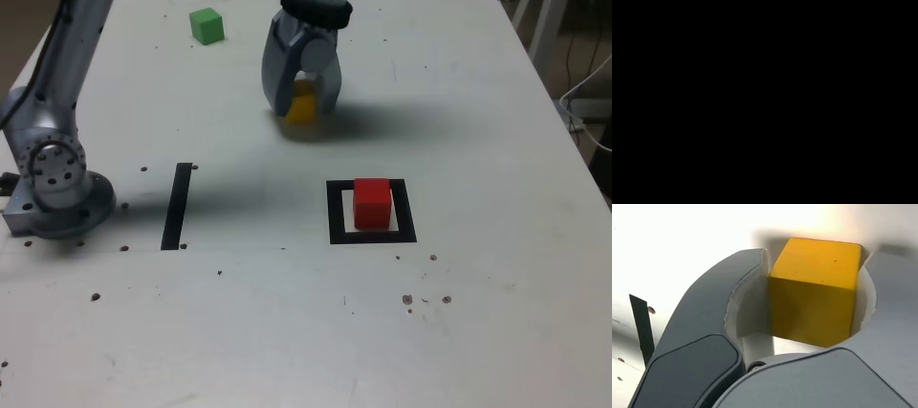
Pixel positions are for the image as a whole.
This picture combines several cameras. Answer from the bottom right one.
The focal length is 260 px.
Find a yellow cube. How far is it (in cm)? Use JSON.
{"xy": [814, 308], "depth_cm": 11.3}
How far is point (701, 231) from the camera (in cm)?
17.1
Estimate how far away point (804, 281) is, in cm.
10.9
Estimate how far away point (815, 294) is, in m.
0.109
